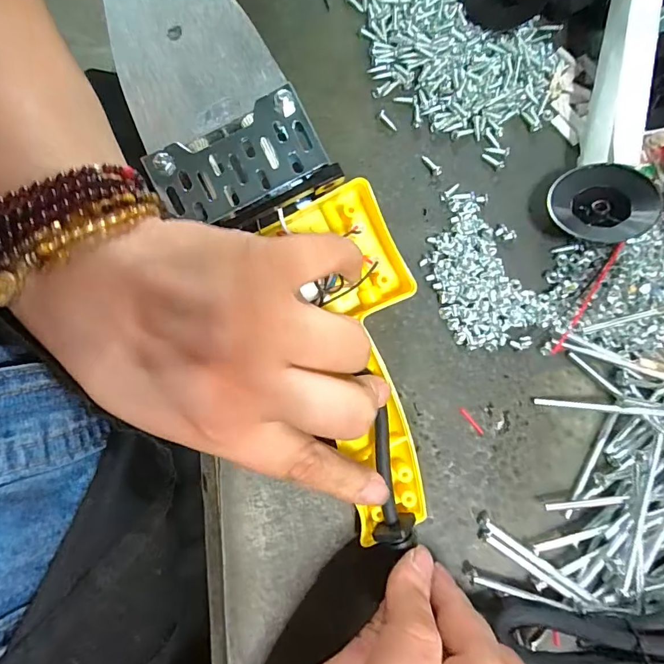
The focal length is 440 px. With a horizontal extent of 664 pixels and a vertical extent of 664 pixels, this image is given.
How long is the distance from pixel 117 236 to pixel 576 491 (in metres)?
0.238

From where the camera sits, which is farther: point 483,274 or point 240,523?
point 483,274

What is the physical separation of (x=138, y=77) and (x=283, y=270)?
12.1 centimetres

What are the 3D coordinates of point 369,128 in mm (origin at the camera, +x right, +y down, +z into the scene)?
(22, -120, 252)

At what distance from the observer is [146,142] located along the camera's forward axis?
19.0 cm

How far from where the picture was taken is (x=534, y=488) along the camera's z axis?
0.231 m

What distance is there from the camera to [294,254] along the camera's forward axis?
163 millimetres

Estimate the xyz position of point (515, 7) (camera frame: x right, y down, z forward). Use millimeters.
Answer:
(105, -187, 247)

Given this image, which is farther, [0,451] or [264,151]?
[264,151]

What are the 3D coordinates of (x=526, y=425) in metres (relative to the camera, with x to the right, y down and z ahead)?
(0.096, 0.045, 0.232)

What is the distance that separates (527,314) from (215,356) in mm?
171

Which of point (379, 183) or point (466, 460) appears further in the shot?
point (379, 183)

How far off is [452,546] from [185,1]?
0.936ft

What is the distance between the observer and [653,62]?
9.34 inches

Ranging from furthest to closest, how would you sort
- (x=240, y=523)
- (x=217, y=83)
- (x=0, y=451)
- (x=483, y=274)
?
(x=483, y=274)
(x=240, y=523)
(x=217, y=83)
(x=0, y=451)

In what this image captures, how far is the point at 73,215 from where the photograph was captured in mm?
134

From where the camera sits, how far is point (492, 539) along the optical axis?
0.220 m

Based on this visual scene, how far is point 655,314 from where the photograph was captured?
246 millimetres

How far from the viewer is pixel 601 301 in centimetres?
24.3

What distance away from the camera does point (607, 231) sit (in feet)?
0.767

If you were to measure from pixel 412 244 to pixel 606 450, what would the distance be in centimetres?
14.1

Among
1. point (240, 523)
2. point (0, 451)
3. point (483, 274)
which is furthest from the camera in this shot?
point (483, 274)

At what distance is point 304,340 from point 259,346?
0.017 m
